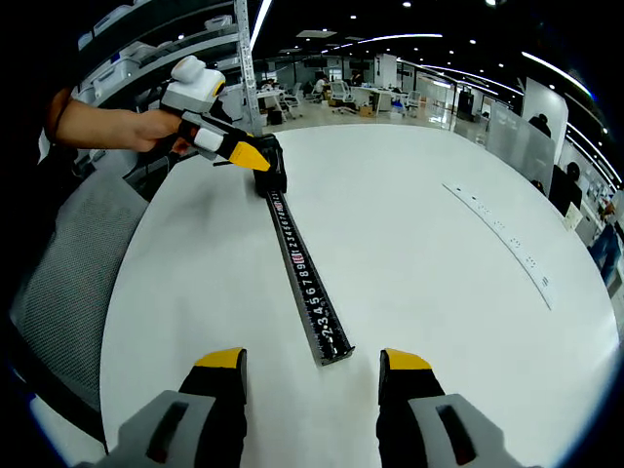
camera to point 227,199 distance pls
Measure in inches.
12.1 inches
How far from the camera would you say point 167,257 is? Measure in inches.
8.9 inches
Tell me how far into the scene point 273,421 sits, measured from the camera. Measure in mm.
112 millimeters
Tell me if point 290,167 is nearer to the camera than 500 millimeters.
Yep
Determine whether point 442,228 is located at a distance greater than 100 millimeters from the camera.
Yep
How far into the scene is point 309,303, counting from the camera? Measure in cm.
16.7 centimeters
